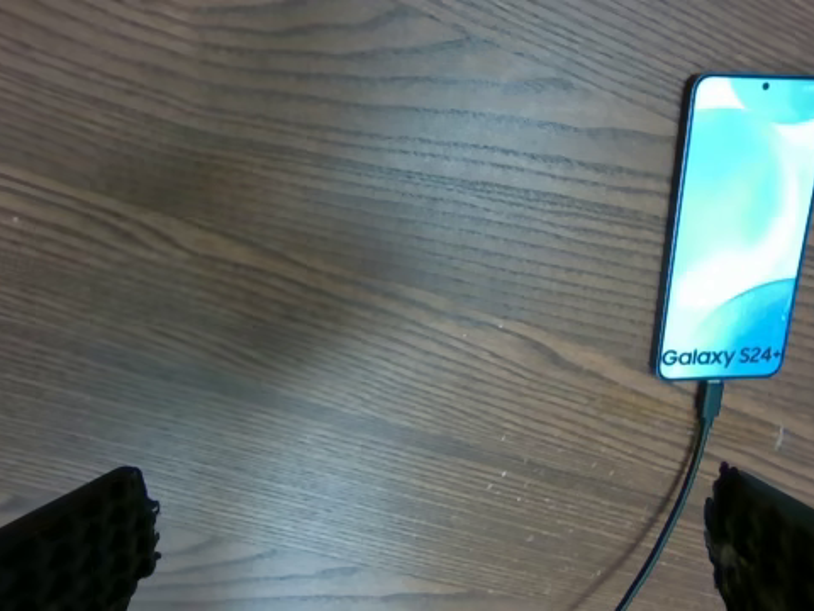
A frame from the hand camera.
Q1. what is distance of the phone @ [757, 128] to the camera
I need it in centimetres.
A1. 27.0 cm

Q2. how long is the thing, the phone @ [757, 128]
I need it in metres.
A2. 0.157 m

